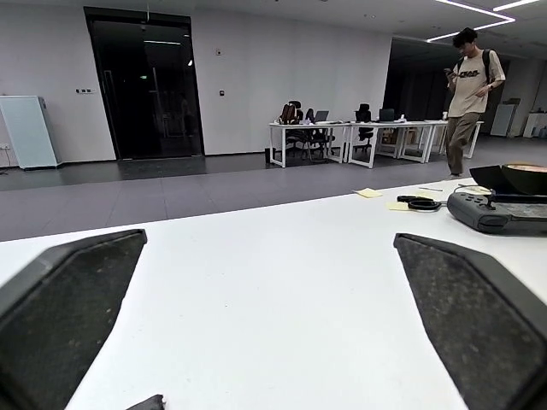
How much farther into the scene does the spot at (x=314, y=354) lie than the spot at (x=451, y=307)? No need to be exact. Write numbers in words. One hundred twenty-one millimetres
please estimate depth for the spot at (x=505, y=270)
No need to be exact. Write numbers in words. Fifty-nine millimetres
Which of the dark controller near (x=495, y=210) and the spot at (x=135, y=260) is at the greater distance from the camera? The dark controller near (x=495, y=210)
